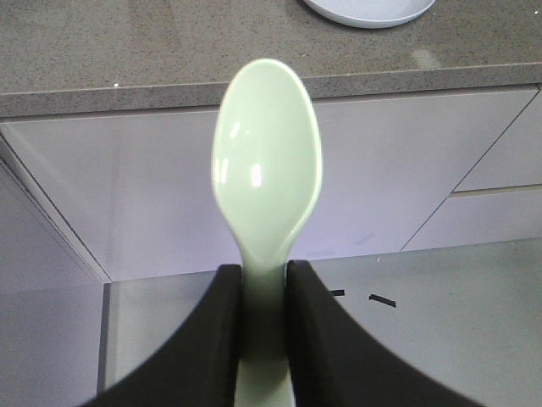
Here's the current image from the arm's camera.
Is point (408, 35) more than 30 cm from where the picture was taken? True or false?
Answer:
true
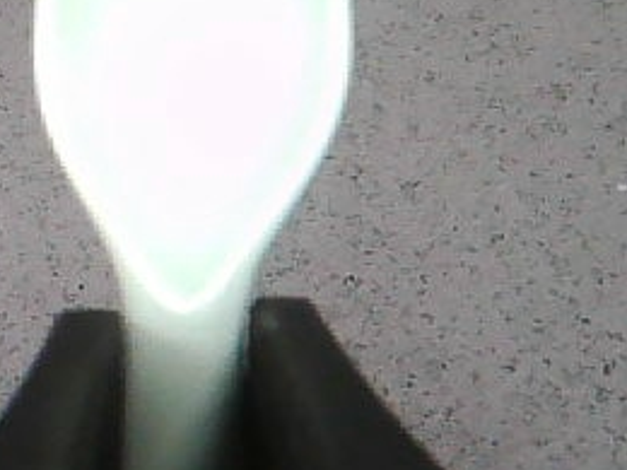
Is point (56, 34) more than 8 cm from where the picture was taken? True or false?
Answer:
true
